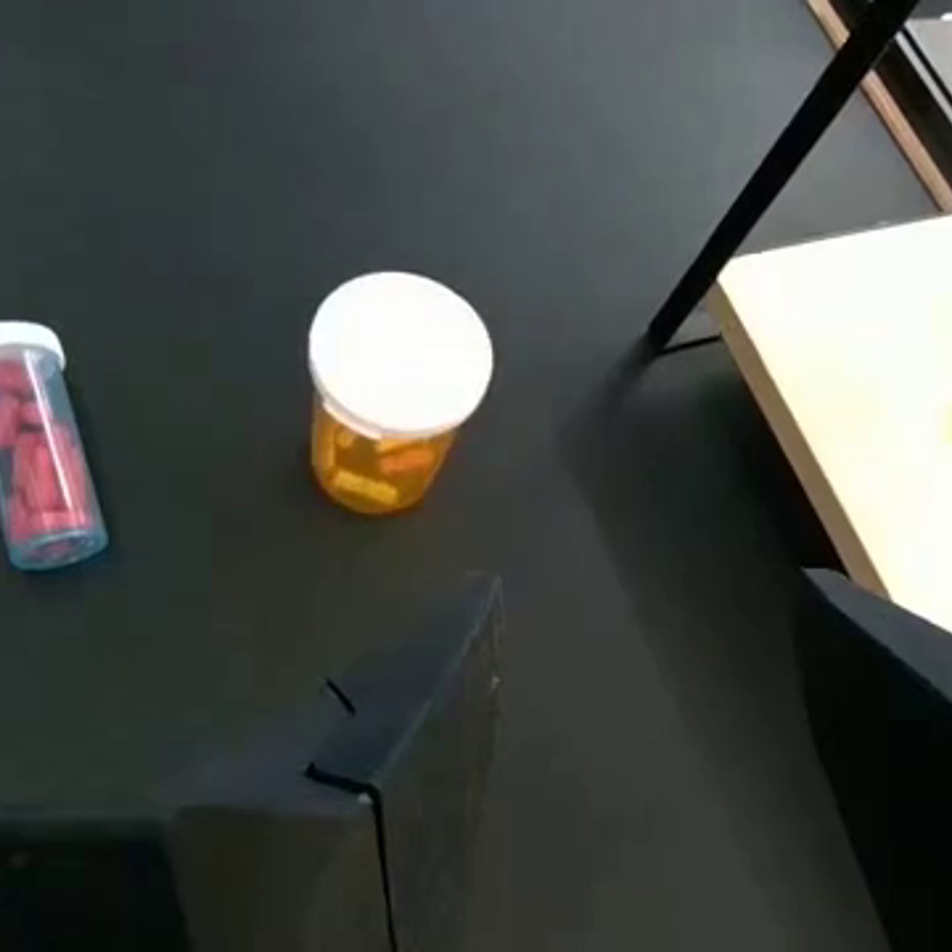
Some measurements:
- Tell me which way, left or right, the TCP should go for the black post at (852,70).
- right
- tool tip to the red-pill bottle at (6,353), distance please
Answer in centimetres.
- about 20.4 cm
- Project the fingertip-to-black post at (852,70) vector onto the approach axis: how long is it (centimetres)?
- about 13.9 cm
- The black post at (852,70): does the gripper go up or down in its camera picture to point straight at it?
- up
